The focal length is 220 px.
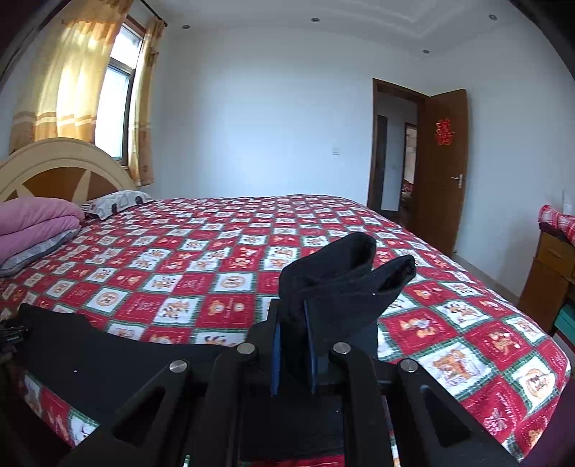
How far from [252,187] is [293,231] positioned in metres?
1.822

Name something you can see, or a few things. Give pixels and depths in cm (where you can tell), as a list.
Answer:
- headboard [61,162]
- pants [341,284]
- wooden cabinet [550,273]
- open brown door [442,172]: 205.0 cm

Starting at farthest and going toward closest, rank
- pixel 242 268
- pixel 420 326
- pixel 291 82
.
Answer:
pixel 291 82
pixel 242 268
pixel 420 326

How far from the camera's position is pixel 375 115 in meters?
2.188

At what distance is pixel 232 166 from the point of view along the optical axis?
2.319 m

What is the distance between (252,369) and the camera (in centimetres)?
6.9

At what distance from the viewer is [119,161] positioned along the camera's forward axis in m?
1.462

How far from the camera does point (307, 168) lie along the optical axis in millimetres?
2397

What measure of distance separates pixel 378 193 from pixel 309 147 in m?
2.203

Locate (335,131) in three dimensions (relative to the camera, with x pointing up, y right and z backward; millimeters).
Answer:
(1333, 519, -2254)

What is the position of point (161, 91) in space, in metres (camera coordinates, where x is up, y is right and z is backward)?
(1.917, -1.581, -1.851)

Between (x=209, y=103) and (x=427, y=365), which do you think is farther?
(x=209, y=103)

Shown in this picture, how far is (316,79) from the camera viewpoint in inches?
78.86

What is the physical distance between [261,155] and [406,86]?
2.132m

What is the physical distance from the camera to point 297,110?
2.142m

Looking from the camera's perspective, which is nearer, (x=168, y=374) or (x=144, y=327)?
(x=168, y=374)

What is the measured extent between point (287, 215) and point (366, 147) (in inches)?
75.35

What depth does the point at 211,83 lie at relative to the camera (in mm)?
1922
